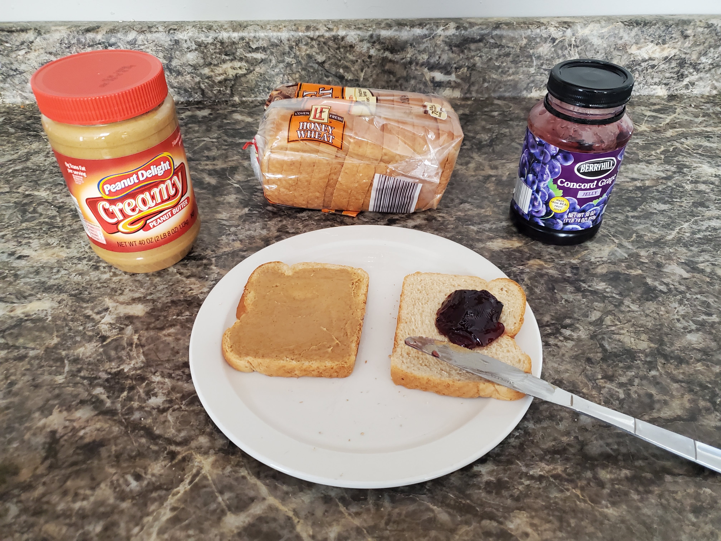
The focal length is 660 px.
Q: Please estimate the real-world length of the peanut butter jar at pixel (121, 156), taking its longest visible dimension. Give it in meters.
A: It comes to about 0.17 m.
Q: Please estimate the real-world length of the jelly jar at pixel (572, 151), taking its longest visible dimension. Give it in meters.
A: It comes to about 0.16 m.
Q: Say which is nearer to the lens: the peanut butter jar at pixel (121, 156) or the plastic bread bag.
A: I'd say the peanut butter jar.
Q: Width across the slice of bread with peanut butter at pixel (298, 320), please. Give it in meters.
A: I'd put it at 0.12 m.
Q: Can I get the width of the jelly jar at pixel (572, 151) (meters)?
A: The jelly jar at pixel (572, 151): about 0.08 m.
